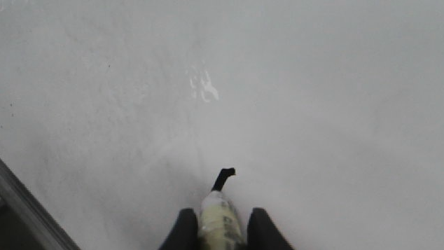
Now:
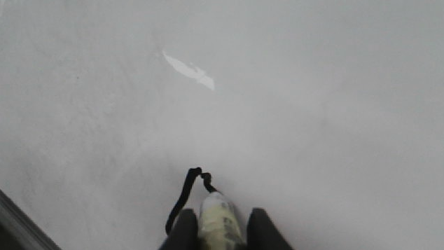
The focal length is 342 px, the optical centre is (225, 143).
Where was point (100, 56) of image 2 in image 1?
[136, 45]
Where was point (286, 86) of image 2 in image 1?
[334, 90]
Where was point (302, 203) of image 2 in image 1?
[342, 213]
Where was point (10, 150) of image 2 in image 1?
[29, 134]
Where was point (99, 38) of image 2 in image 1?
[136, 27]
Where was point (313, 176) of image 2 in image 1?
[356, 186]
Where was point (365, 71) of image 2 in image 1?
[423, 81]
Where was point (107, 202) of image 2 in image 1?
[129, 195]
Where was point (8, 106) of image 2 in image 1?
[31, 90]
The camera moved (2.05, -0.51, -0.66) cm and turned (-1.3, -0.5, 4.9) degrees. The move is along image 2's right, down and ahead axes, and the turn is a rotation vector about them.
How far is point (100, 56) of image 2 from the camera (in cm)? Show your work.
Match in image 1: (136, 45)
Lens distortion: small
Corrected for the turn = (136, 45) rotated by (1.3, 0.5, -4.9) degrees = (130, 45)
Parallax in x = 130 - 100 = 30 px
Pixels from centre = 130 - 225 = -95 px
Depth = (focal length * move right - pixels from centre * move ahead) / parallax = (342 * 2.05 - (-95) * (-0.66)) / 30 = (701.1 - 62.7) / 30 = 638.4 / 30 = 21.3 cm
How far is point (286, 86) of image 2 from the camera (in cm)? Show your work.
Match in image 1: (334, 90)
Lens distortion: small
Corrected for the turn = (334, 90) rotated by (1.3, 0.5, -4.9) degrees = (332, 73)
Parallax in x = 332 - 286 = 46 px
Pixels from centre = 332 - 225 = 107 px
Depth = (focal length * move right - pixels from centre * move ahead) / parallax = (342 * 2.05 - 107 * (-0.66)) / 46 = (701.1 - (-70.62)) / 46 = 771.72 / 46 = 16.8 cm
